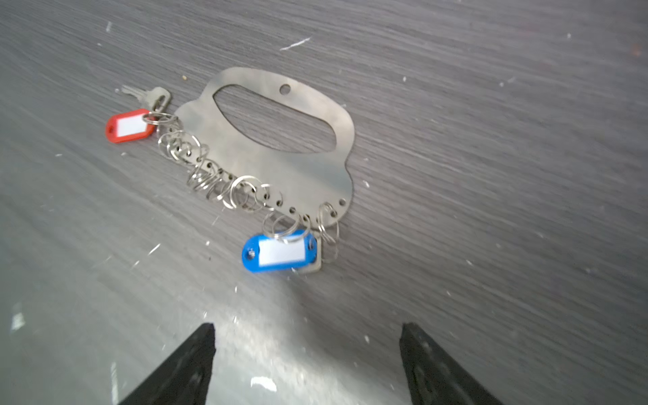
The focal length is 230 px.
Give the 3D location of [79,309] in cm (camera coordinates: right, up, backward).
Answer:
(-16.9, -7.3, -16.6)

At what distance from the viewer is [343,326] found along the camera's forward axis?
0.13 meters

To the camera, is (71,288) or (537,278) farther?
(71,288)

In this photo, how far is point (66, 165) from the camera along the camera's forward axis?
0.19 metres

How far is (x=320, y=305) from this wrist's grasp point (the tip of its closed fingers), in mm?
42

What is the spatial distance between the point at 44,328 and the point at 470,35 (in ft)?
1.18

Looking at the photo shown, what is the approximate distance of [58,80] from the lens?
212 mm

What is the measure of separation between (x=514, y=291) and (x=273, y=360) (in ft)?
0.45

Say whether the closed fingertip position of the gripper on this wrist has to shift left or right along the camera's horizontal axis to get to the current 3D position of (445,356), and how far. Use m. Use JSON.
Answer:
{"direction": "right", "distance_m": 0.044}

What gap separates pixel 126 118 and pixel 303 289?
0.19 m

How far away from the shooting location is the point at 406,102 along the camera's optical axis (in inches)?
5.76

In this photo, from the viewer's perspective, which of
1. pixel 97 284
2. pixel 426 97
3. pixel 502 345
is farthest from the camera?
pixel 97 284

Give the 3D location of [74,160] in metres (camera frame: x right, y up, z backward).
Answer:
(-0.199, 0.036, -0.192)

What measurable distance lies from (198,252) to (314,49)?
0.524 feet

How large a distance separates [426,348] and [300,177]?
0.354 ft

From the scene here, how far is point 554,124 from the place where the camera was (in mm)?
128

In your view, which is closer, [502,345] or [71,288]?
[502,345]

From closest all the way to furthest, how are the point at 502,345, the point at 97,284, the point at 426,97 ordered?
the point at 502,345
the point at 426,97
the point at 97,284

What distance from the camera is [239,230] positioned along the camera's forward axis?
0.503 ft

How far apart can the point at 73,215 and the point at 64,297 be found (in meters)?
0.06

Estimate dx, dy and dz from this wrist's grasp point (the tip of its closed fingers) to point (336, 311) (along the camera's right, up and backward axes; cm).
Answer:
(1.7, -0.8, -3.9)

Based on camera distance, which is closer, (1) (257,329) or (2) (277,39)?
(1) (257,329)

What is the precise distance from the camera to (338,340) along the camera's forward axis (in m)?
0.13

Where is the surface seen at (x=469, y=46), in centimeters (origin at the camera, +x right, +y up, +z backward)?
(10.3, 9.5, -14.5)

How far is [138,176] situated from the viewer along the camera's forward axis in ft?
0.58

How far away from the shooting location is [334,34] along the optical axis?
0.17m

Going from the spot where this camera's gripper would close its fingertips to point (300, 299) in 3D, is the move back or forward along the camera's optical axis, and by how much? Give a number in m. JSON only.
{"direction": "forward", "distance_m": 0.044}
